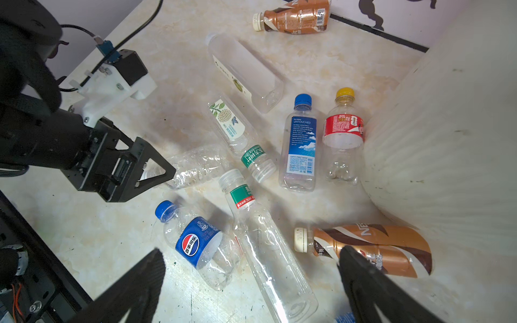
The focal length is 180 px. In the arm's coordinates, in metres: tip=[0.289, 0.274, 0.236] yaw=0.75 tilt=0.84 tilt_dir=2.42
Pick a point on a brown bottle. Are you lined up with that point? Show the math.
Brown bottle: at (371, 249)
Where the gripper would land if lowered vertically: (262, 239)
Offset right in the image: about 0.142 m
Offset up in the image: about -0.011 m
Image right, in the arm's axes = (cos(yaw), sin(yaw)) = (cos(0.75), sin(0.75)) = (0.732, 0.682)
Image up, in the arm's axes = (-sin(yaw), cos(yaw)) = (-0.682, 0.732)
Move = offset right * image right + offset up * image up = 0.142 * (0.732, 0.682) + (-0.011) * (-0.682, 0.732) = (0.111, 0.089) m
New position = tip + move = (0.289, 0.274) + (0.111, 0.089) = (0.400, 0.363) m
Distance to move = sqrt(0.111^2 + 0.089^2) = 0.142 m
Lined up (within 0.02 m)? 0.142 >= 0.02, so no
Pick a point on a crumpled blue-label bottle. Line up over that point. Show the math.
Crumpled blue-label bottle: at (197, 243)
Where the gripper would land if lowered vertically: (262, 239)
Offset right in the image: about -0.090 m
Offset up in the image: about -0.004 m
Image right, in the arm's axes = (cos(yaw), sin(yaw)) = (cos(0.75), sin(0.75)) = (0.732, 0.682)
Image up, in the arm's axes = (-sin(yaw), cos(yaw)) = (-0.682, 0.732)
Move = offset right * image right + offset up * image up = -0.090 * (0.732, 0.682) + (-0.004) * (-0.682, 0.732) = (-0.063, -0.064) m
New position = tip + move = (0.289, 0.274) + (-0.063, -0.064) = (0.226, 0.210) m
Distance to move = sqrt((-0.063)^2 + (-0.064)^2) = 0.090 m
Lined up already (within 0.02 m)? 0.090 >= 0.02, so no
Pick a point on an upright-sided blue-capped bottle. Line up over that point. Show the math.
Upright-sided blue-capped bottle: at (301, 140)
Where the gripper would land if lowered vertically: (262, 239)
Offset right in the image: about 0.067 m
Offset up in the image: about 0.135 m
Image right, in the arm's axes = (cos(yaw), sin(yaw)) = (cos(0.75), sin(0.75)) = (0.732, 0.682)
Image up, in the arm's axes = (-sin(yaw), cos(yaw)) = (-0.682, 0.732)
Move = offset right * image right + offset up * image up = 0.067 * (0.732, 0.682) + 0.135 * (-0.682, 0.732) = (-0.043, 0.145) m
New position = tip + move = (0.289, 0.274) + (-0.043, 0.145) = (0.246, 0.419) m
Distance to move = sqrt((-0.043)^2 + 0.145^2) = 0.151 m
Lined up already (within 0.02 m)? 0.151 >= 0.02, so no
